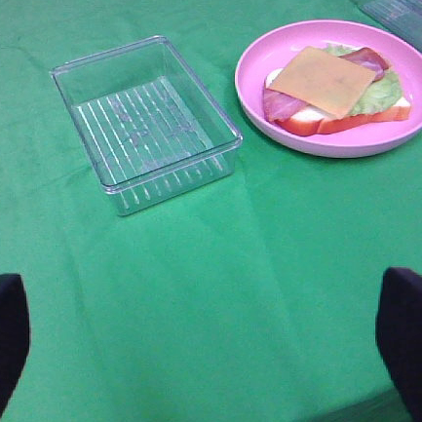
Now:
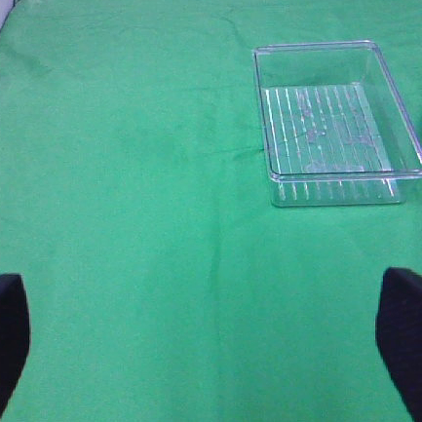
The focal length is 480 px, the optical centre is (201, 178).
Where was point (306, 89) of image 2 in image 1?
[117, 95]
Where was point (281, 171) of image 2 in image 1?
[116, 181]
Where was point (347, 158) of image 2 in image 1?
[173, 148]
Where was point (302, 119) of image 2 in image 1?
[122, 125]
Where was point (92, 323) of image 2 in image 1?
out of view
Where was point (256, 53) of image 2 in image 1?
[54, 74]
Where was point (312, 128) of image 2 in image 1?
[134, 130]
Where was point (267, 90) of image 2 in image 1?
[79, 106]
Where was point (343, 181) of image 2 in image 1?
[176, 171]
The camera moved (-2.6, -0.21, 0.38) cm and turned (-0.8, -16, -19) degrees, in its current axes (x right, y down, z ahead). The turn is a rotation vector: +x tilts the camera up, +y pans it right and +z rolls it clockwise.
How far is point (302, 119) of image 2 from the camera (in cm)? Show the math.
Same point in image 1: (122, 125)
Lens distortion: small
With the camera's turn undone = (122, 125) rotated by (0.8, 16, 19) degrees = (277, 118)
Disparity in x = 277 - 302 = -25 px
Pixels from centre = 277 - 201 = 76 px
Depth = (focal length * move right - pixels from centre * move ahead) / disparity = (480 * (-2.6) - 76 * 0.38) / (-25) = (-1248 - 28.88) / (-25) = -1276.88 / (-25) = 51.1 cm
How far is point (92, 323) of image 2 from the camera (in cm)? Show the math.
Same point in image 1: out of view, so can't triangulate
Estimated depth ~ 37.5 cm
